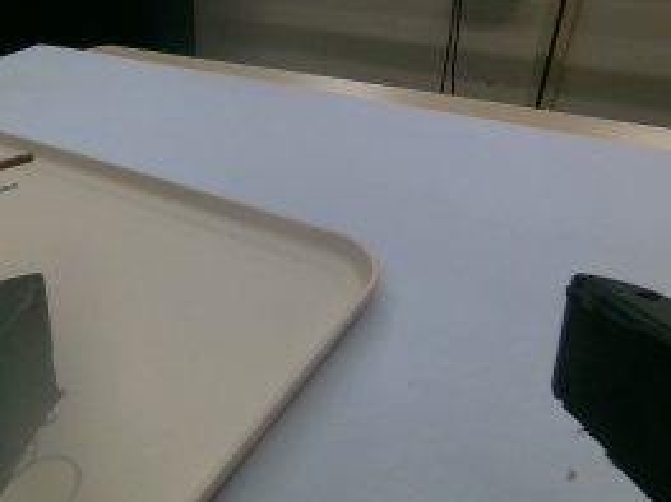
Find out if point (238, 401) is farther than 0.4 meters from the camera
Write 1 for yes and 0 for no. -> 0
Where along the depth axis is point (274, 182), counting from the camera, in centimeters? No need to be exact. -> 35 centimeters
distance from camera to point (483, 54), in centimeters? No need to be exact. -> 153 centimeters
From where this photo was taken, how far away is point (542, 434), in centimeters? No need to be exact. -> 20 centimeters
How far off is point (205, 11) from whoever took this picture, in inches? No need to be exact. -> 72 inches
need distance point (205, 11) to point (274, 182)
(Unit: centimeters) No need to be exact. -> 172 centimeters
